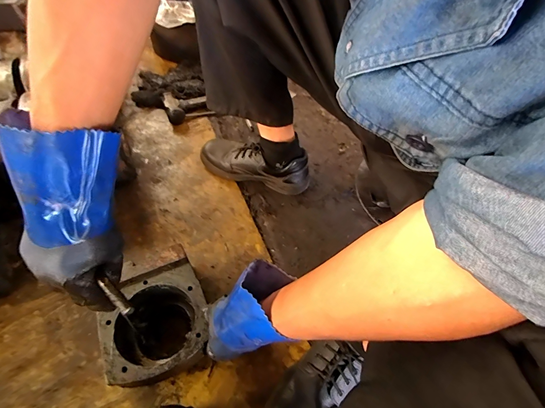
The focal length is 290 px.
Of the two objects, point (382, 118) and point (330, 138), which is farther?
point (330, 138)

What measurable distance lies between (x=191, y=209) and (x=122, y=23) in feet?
1.523

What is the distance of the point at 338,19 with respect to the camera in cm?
42.6

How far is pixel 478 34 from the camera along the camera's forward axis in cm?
13.1

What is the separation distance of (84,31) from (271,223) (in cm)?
49.0

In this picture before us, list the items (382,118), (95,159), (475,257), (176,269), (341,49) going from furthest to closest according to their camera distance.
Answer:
(176,269)
(341,49)
(95,159)
(382,118)
(475,257)

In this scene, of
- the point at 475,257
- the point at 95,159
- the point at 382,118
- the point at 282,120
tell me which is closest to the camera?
the point at 475,257

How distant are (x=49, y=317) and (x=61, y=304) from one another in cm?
2.6

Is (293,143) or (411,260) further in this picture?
(293,143)

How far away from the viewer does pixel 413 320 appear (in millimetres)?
190

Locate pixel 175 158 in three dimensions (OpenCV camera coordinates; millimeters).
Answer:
(-249, -117, 760)

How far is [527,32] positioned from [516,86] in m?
0.020

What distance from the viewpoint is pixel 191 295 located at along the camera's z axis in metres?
0.480

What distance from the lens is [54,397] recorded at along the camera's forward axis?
0.462 meters

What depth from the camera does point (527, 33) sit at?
0.116m

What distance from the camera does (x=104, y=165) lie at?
275 millimetres

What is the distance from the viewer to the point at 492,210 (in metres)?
0.133

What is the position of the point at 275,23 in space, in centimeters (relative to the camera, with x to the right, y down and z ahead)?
(0.5, -26.8, 43.6)

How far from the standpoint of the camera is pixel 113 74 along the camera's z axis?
0.260 meters

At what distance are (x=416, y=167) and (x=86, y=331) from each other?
0.585 meters

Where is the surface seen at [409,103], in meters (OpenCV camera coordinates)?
(0.077, -0.056, 0.165)

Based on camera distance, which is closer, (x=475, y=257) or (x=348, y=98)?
(x=475, y=257)

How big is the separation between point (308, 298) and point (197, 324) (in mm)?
255
